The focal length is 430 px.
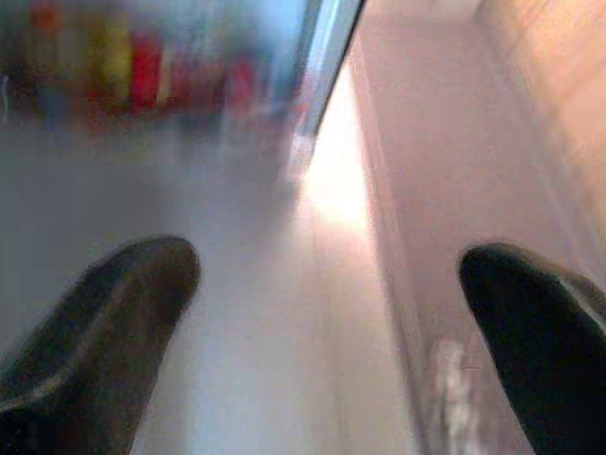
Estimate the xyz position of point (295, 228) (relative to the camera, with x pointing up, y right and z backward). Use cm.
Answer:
(-0.1, -1.4, -77.6)

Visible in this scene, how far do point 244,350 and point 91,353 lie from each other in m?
0.628

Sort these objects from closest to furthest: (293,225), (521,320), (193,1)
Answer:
(521,320) → (193,1) → (293,225)

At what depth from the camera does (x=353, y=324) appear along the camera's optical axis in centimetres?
72.7

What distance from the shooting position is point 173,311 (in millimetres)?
92

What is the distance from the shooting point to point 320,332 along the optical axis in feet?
2.319

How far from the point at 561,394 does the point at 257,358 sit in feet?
2.053

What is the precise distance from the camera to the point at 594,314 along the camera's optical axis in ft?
0.223

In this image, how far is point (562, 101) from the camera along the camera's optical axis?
1.037 metres

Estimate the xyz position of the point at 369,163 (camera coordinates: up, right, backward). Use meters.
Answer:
(0.143, 0.146, -0.952)

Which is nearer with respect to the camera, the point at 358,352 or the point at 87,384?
the point at 87,384

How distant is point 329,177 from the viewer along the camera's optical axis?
0.830 metres

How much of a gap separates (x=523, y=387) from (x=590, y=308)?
0.021 metres

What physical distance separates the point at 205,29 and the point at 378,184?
475mm

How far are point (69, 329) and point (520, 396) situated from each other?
3.13 inches

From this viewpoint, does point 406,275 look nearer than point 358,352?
No

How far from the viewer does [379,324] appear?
0.738 m

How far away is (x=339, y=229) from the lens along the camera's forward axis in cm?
79.3

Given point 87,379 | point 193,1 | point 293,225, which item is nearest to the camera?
point 87,379

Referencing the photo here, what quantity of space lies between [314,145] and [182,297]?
2.543 feet

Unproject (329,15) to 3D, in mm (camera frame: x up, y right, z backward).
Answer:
(330, 41, -653)

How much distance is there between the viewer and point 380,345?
72.5cm
